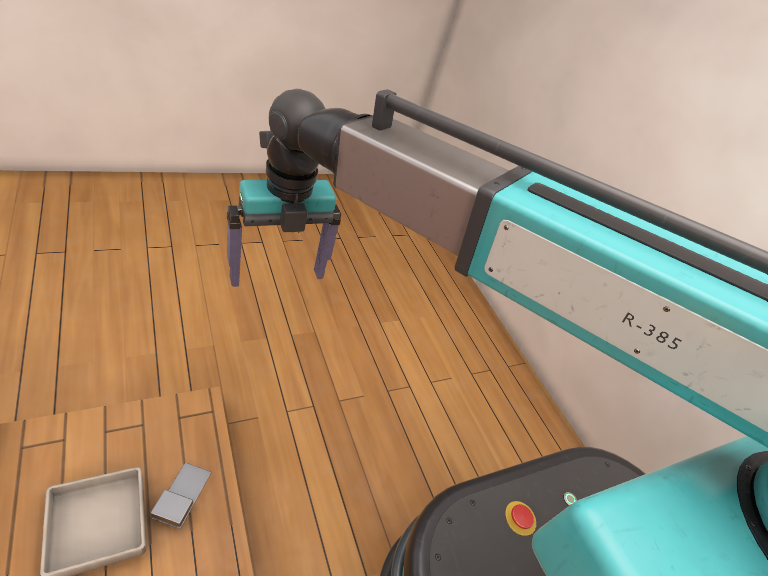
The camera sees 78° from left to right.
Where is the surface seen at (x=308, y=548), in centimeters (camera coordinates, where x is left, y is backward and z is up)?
(13.3, -84.3, -46.1)

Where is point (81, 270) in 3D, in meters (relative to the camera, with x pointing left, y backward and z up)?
(0.726, -1.145, 0.042)

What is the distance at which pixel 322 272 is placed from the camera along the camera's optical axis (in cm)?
80.1

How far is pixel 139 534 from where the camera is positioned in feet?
2.42

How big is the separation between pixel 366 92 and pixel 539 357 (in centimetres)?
98.3

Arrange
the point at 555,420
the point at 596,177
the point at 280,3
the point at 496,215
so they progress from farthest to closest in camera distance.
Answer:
the point at 280,3, the point at 555,420, the point at 596,177, the point at 496,215

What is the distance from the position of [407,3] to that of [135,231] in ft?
3.30

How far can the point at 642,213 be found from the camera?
1.256ft

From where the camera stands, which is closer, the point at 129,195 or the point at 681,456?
the point at 681,456

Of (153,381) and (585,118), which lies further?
(585,118)

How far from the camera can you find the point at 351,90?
1521 mm

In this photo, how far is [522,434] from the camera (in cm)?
113.1

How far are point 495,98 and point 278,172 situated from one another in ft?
3.00

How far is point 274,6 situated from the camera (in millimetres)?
1270

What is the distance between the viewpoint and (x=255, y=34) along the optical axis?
1.30m

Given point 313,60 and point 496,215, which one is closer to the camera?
point 496,215

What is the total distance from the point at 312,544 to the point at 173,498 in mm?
256

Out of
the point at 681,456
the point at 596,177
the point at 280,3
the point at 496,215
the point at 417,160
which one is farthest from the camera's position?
the point at 280,3

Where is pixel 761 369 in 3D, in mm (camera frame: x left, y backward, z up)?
(-268, -338, -58)

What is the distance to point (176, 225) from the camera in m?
1.34

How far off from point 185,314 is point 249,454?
15.29 inches

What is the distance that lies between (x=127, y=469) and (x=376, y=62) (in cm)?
128.5

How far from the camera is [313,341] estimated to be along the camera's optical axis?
3.838ft
